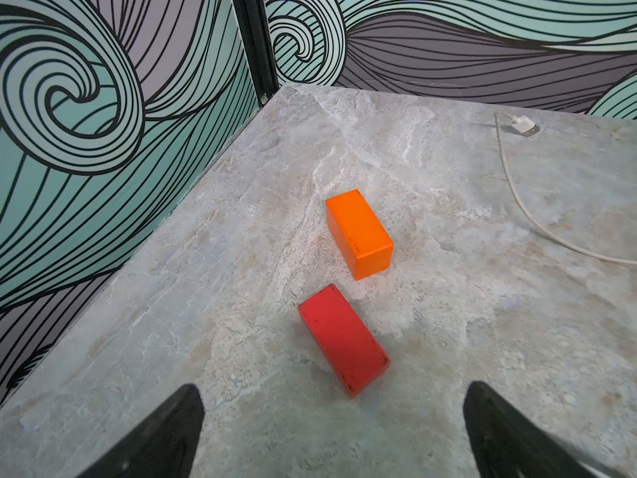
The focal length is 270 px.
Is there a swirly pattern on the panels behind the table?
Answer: Yes, the panels have a pattern of swirls and wavy lines.
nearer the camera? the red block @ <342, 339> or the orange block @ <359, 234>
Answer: the red block
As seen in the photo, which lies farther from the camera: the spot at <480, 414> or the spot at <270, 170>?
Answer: the spot at <270, 170>
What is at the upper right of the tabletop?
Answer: It is a white cable with a connector on its end.
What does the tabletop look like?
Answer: Grey, mottled stone or marble
